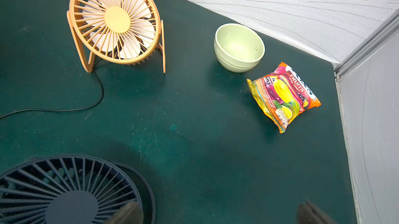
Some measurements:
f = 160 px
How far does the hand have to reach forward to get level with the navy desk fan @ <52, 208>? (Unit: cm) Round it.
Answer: ~3cm
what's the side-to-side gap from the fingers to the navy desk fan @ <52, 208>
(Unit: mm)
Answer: Left 146mm
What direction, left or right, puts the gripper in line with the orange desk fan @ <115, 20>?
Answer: Left
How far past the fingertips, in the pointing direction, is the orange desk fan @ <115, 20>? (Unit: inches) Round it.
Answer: ~10in
